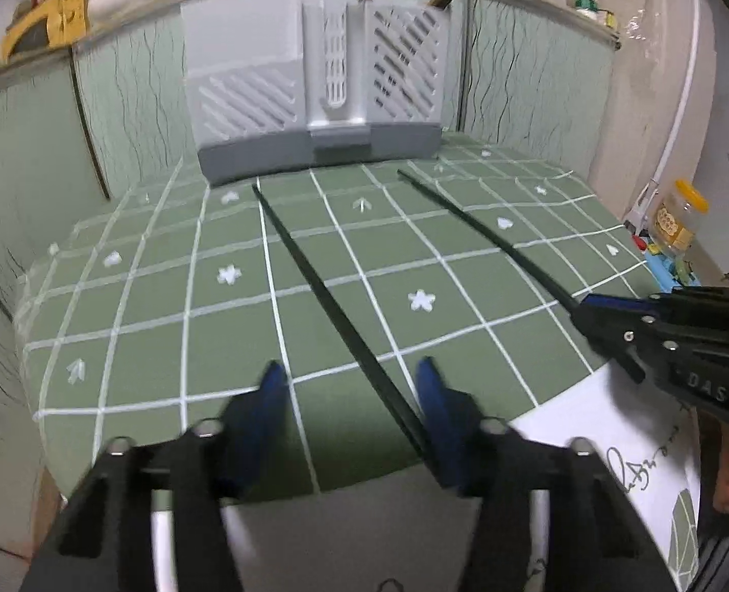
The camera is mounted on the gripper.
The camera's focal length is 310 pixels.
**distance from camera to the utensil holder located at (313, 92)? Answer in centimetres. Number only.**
23

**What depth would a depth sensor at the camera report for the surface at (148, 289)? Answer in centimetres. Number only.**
16

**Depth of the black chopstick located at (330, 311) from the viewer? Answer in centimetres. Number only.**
15

